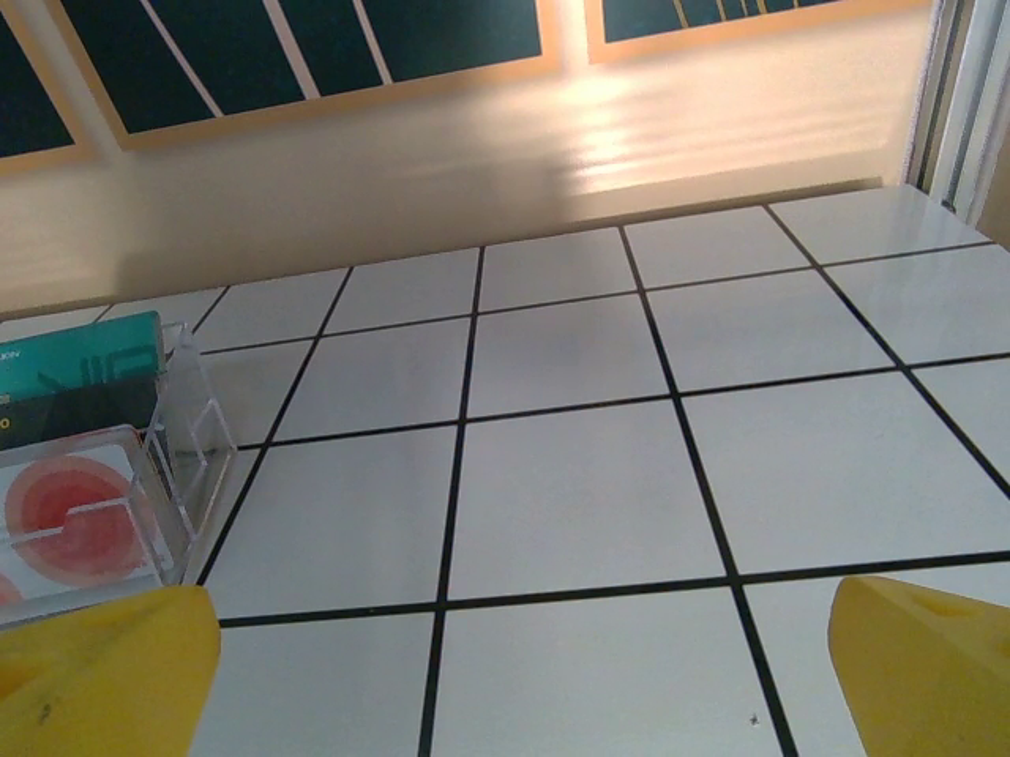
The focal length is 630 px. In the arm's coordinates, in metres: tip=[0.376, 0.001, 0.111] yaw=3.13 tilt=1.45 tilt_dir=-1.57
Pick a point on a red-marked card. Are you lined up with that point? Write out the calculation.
Red-marked card: pixel (73, 522)
Where the gripper would land if lowered straight down: below the picture
Offset right in the picture ~ -0.172 m
Offset up in the picture ~ 0.102 m
Picture right, in the arm's axes = (cos(yaw), sin(yaw)) = (cos(3.13), sin(3.13)) = (-1.000, 0.012)
Picture up, in the arm's axes = (-sin(yaw), cos(yaw)) = (-0.012, -1.000)
Move = offset right * picture right + offset up * picture up = -0.172 * (-1.000, 0.012) + 0.102 * (-0.012, -1.000) = (0.171, -0.104) m
Target = tip + move = (0.376, 0.001) + (0.171, -0.104) = (0.547, -0.103) m
Length of the move = sqrt(0.171**2 + (-0.104)**2) = 0.200 m
Lined up (within 0.02 m)? 0.200 >= 0.02, so no
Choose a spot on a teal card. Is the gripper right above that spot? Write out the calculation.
Teal card: pixel (79, 376)
Where the gripper would land if lowered straight down: below the picture
Offset right in the picture ~ -0.203 m
Offset up in the picture ~ 0.177 m
Picture right, in the arm's axes = (cos(yaw), sin(yaw)) = (cos(3.13), sin(3.13)) = (-1.000, 0.012)
Picture up, in the arm's axes = (-sin(yaw), cos(yaw)) = (-0.012, -1.000)
Move = offset right * picture right + offset up * picture up = -0.203 * (-1.000, 0.012) + 0.177 * (-0.012, -1.000) = (0.201, -0.179) m
Target = tip + move = (0.376, 0.001) + (0.201, -0.179) = (0.577, -0.178) m
Length of the move = sqrt(0.201**2 + (-0.179)**2) = 0.269 m
Lined up (within 0.02 m)? 0.269 >= 0.02, so no
